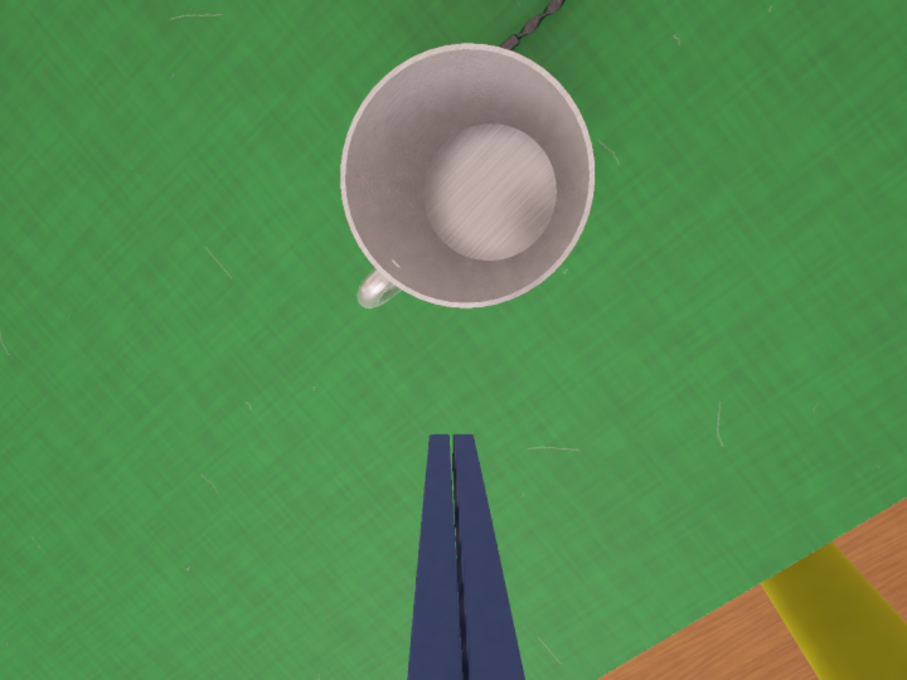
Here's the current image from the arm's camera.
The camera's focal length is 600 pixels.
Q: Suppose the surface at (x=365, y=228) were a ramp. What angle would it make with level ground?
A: 90 degrees
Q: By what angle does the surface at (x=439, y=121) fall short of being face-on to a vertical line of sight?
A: 85 degrees
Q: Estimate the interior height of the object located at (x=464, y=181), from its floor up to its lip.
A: 12 cm
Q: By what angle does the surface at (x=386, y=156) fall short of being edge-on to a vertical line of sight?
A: 2 degrees
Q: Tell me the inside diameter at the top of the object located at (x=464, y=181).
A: 9 cm
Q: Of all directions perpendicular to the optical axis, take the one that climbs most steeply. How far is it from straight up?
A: 76 degrees
